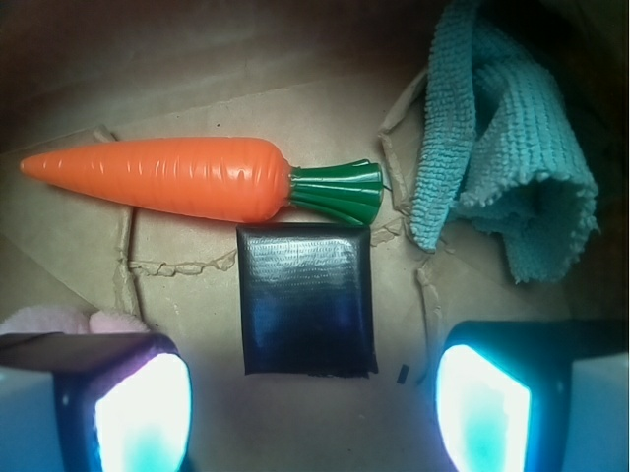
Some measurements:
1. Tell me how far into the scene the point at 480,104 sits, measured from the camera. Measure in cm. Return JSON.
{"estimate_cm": 9.3}
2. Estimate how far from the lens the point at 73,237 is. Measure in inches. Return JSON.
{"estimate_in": 4.7}
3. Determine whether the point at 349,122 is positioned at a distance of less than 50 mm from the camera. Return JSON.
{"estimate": false}
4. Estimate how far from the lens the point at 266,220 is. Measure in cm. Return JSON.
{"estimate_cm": 11.0}
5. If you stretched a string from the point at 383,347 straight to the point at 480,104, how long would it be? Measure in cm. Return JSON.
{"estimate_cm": 8.5}
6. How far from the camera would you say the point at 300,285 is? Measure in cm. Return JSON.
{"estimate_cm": 9.9}
